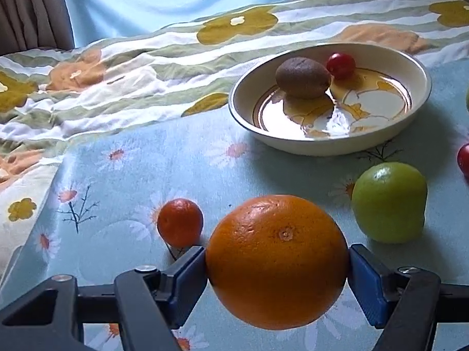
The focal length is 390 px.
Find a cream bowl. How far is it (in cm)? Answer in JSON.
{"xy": [418, 72], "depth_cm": 36.4}
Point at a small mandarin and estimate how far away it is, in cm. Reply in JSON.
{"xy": [180, 222], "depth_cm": 27.3}
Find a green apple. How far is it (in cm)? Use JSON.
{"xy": [390, 201], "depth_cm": 23.0}
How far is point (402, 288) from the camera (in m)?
0.101
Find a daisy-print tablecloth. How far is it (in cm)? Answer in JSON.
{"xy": [119, 180], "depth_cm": 36.9}
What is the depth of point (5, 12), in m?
1.242
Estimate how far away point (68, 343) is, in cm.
6.2
